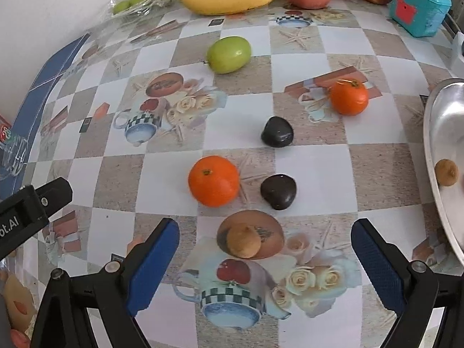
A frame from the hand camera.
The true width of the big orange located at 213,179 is 4 cm.
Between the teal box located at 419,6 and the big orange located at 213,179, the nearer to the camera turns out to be the big orange.
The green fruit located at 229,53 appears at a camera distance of 21 cm.
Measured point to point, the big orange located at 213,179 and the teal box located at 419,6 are 35 cm apart.
